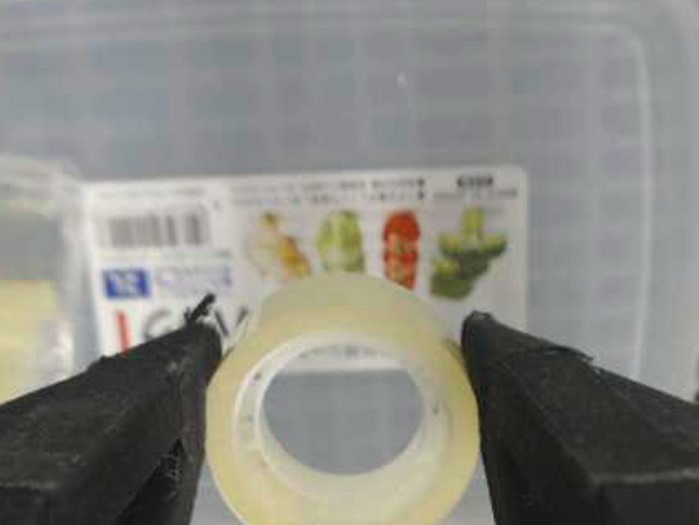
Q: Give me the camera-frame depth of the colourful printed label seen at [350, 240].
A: Roughly 27.6 centimetres.
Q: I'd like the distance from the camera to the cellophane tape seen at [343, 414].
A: Roughly 28.9 centimetres.
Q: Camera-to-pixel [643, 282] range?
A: Roughly 27.8 centimetres.
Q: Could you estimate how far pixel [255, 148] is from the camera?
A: Roughly 27.1 centimetres.
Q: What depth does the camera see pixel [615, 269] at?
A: Roughly 27.7 centimetres.
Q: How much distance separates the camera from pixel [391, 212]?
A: Roughly 27.4 centimetres.
